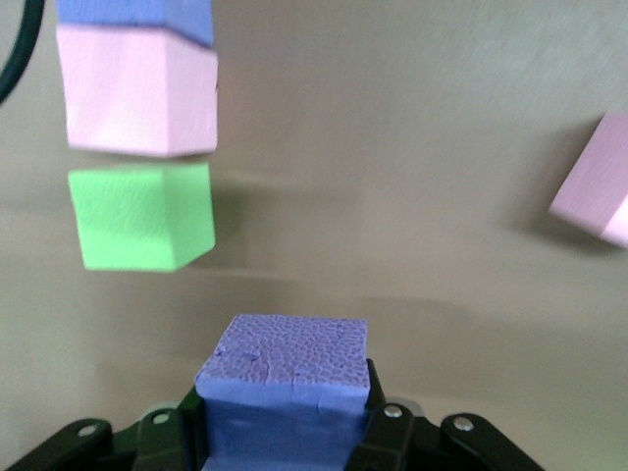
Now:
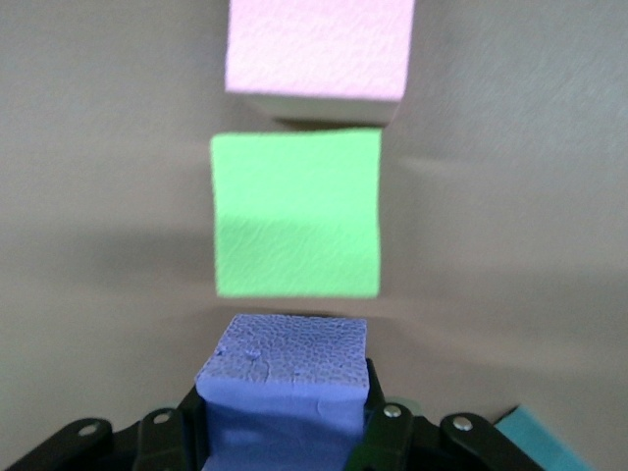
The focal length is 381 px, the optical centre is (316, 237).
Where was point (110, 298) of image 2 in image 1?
[45, 261]
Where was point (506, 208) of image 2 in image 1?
[297, 204]
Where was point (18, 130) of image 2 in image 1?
out of view
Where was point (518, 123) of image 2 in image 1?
[299, 144]
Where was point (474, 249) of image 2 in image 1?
[278, 232]
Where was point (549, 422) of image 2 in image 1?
hidden
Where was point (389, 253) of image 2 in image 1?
[222, 234]
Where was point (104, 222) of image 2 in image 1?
[35, 208]
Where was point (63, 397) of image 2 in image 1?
[22, 328]
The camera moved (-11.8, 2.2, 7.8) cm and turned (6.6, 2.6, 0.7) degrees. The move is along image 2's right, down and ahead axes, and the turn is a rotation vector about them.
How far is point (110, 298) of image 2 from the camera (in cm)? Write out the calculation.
In image 1: (45, 261)
Lens distortion: small
Without the rotation = (45, 261) rotated by (-6.6, -2.6, -0.7) degrees = (14, 311)
Parallax in x = 14 - 110 = -96 px
Pixels from centre = 14 - 316 = -302 px
Depth = (focal length · move right - pixels from centre · move ahead) / parallax = (381 · (-11.8) - (-302) · 7.8) / (-96) = (-4495.8 - (-2355.6)) / (-96) = -2140.2 / (-96) = 22.3 cm
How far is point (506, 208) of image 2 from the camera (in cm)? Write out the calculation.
In image 1: (297, 204)
Lens distortion: small
Without the rotation = (297, 204) rotated by (-6.6, -2.6, -0.7) degrees = (280, 248)
Parallax in x = 280 - 506 = -226 px
Pixels from centre = 280 - 316 = -36 px
Depth = (focal length · move right - pixels from centre · move ahead) / parallax = (381 · (-11.8) - (-36) · 7.8) / (-226) = (-4495.8 - (-280.8)) / (-226) = -4215 / (-226) = 18.7 cm
